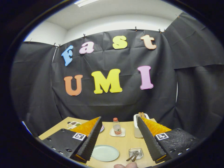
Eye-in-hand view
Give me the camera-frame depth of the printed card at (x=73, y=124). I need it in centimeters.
It's 63.3 cm away.
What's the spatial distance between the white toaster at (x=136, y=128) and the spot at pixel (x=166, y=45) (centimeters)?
About 112.4 cm apart.
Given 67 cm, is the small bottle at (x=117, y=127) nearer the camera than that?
yes
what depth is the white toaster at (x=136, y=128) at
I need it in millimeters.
393 mm, roughly.
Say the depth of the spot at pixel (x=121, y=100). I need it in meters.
Depth: 0.820 m.
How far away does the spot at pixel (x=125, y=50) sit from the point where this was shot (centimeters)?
81.7 cm.
